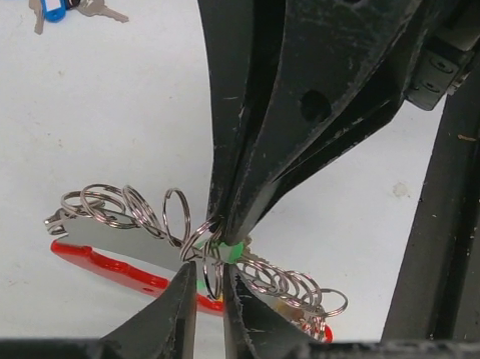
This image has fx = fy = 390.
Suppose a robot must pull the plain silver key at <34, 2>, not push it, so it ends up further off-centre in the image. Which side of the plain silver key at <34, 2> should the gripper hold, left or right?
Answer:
left
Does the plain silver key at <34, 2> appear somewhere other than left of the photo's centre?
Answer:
no
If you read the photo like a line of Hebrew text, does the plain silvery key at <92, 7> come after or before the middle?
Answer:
after
